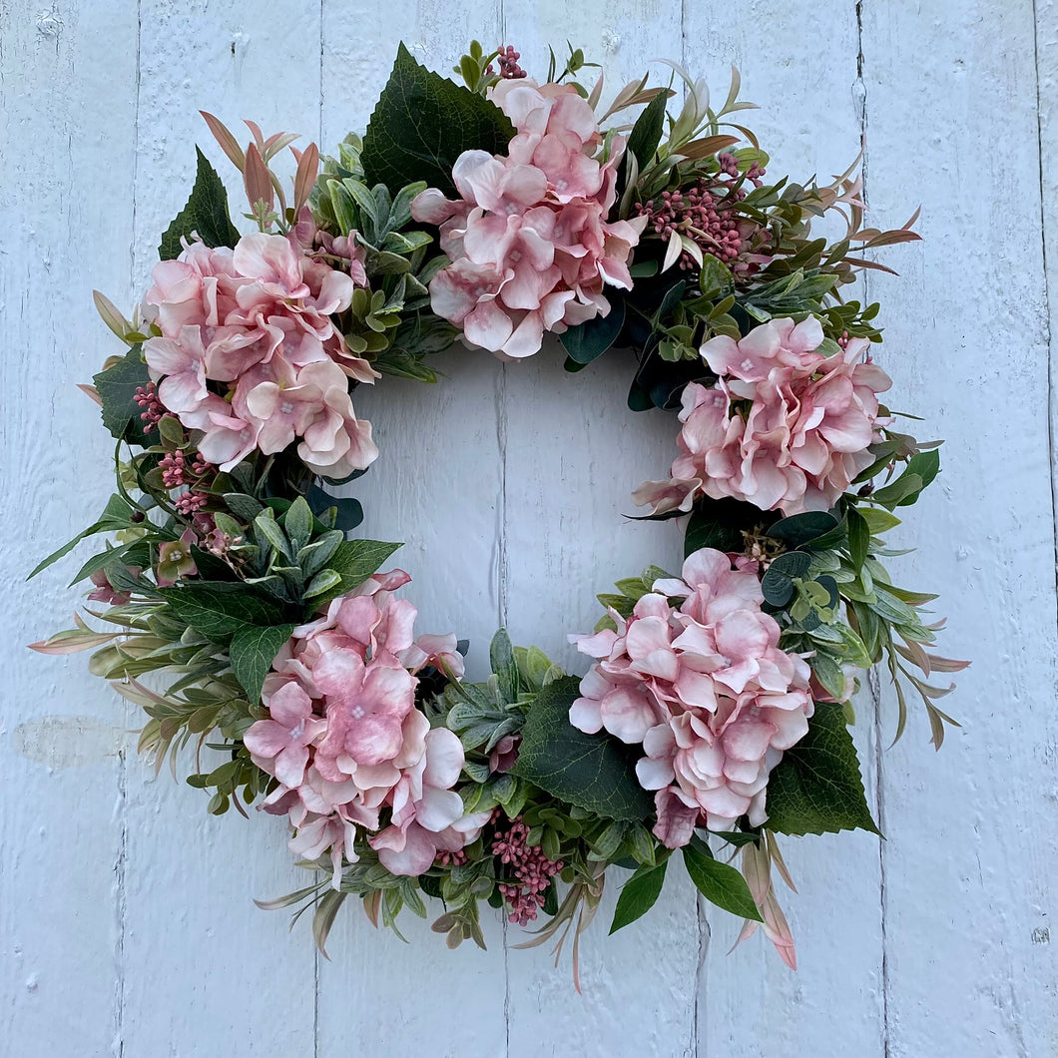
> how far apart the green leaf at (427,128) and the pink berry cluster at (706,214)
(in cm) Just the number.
14.5
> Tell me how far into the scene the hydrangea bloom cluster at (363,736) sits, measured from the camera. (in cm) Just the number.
53.6
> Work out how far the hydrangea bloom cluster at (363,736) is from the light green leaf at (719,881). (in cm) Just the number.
18.6
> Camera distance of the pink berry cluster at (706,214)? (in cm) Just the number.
58.4
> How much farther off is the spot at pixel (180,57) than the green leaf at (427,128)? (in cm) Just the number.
9.6
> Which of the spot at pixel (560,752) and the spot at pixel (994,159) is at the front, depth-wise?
spot at pixel (560,752)
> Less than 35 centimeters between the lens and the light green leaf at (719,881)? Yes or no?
No
